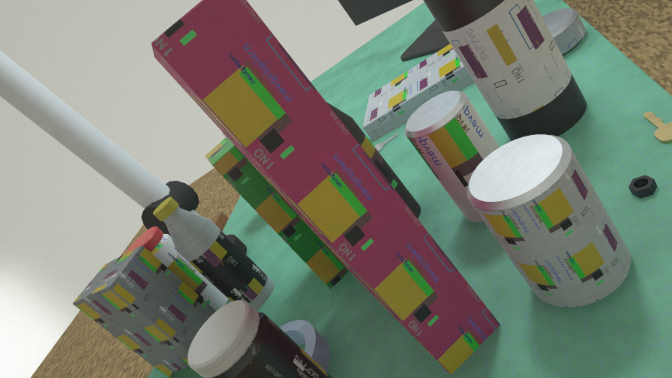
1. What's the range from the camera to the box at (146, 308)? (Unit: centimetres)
about 57.4 centimetres
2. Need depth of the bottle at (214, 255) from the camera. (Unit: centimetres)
about 61.9 centimetres
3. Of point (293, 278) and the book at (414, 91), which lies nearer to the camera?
point (293, 278)
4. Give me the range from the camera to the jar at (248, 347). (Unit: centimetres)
about 34.2 centimetres
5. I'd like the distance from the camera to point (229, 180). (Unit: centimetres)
about 51.0 centimetres
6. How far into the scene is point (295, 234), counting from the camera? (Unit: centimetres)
about 54.8 centimetres
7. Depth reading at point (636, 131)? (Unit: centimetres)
about 45.1 centimetres
